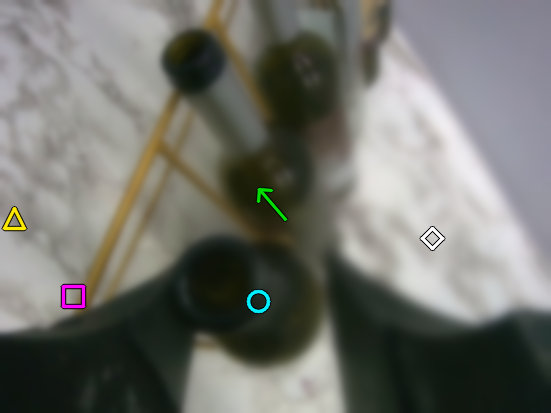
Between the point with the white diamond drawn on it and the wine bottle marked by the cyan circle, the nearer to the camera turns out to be the wine bottle marked by the cyan circle.
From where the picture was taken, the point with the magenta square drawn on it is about 307 millimeters away.
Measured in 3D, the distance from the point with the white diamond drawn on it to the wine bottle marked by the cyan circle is 486 millimeters.
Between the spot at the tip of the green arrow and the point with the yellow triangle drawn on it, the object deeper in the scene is the point with the yellow triangle drawn on it.
